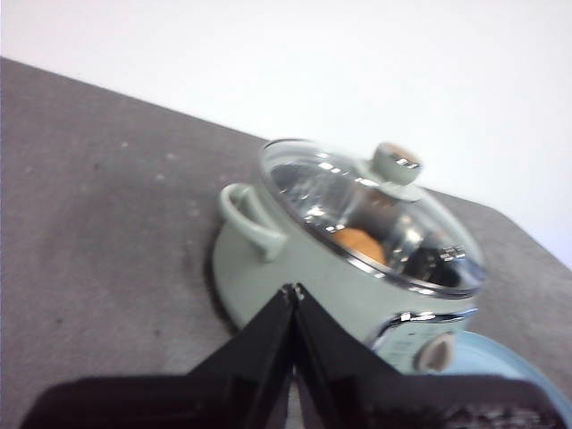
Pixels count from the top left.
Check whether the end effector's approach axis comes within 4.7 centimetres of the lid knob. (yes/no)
No
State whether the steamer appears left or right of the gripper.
Right
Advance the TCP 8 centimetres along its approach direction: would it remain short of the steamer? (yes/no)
Yes
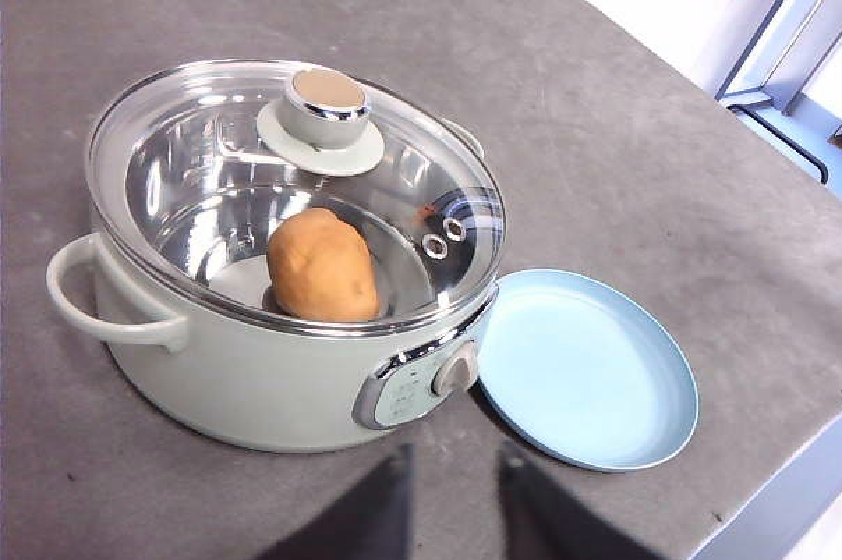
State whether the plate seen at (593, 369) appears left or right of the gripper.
Right
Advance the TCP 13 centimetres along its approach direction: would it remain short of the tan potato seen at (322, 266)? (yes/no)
Yes
